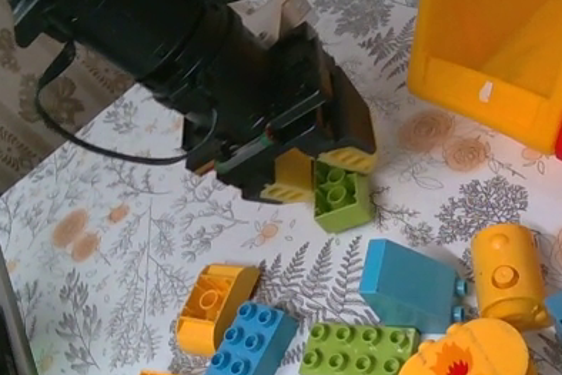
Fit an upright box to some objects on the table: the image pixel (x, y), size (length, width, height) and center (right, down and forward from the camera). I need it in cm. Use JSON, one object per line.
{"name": "orange toy block", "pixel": [213, 304], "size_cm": [6.0, 3.5, 2.3], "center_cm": [-3.9, 7.9, 35.8]}

